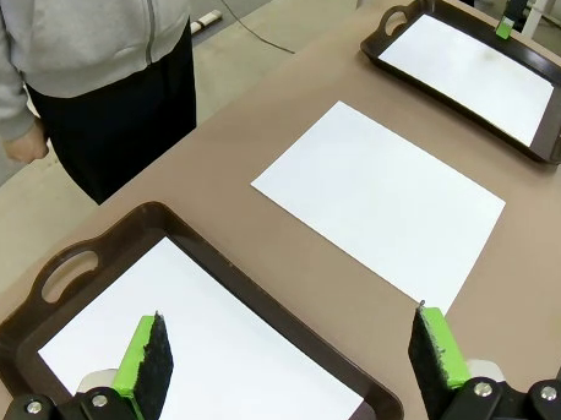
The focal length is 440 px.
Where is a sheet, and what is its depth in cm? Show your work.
Location: (398, 210)
Opposite edges: (294, 143), (474, 260)
Span in the image = sqrt((474 - 294)^2 + (260 - 143)^2) = 215 px
Physical span ≈ 29.4 cm
Depth = focal length * physical span / span in the image = 440 * 29.4 / 215 = 60.2 cm
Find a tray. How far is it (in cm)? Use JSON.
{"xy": [551, 141], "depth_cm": 64.7}
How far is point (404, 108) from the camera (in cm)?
67.8
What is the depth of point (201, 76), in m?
1.977
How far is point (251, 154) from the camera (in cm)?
61.3
